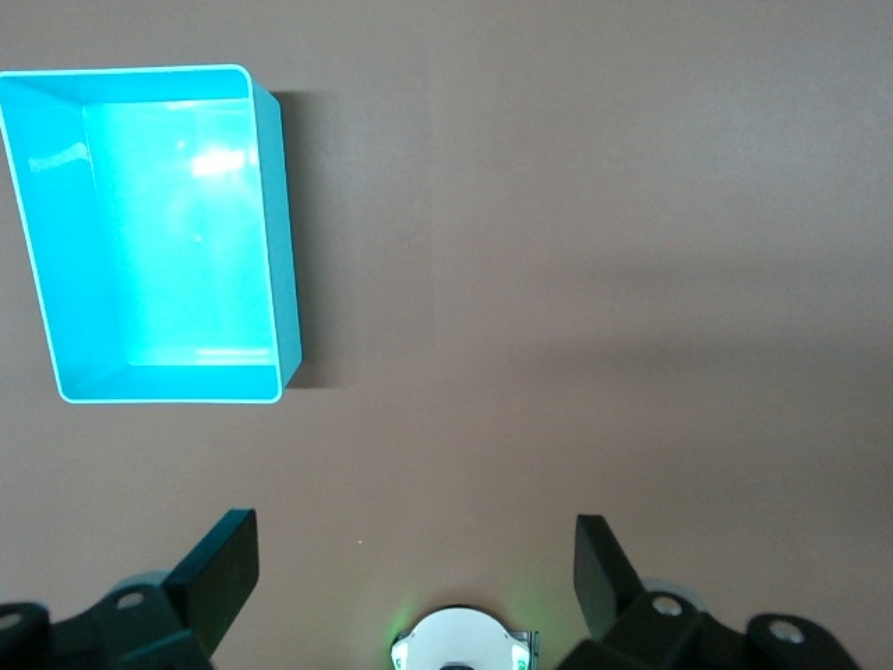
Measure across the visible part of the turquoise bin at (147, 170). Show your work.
Physical span ≈ 25.9 cm
Edge pixels: (28, 247), (289, 224)
Span in the image = √((289 − 28)² + (247 − 224)²) = 262 px
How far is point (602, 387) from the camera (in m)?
0.642
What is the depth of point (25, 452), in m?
0.692
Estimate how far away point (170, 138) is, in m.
0.591
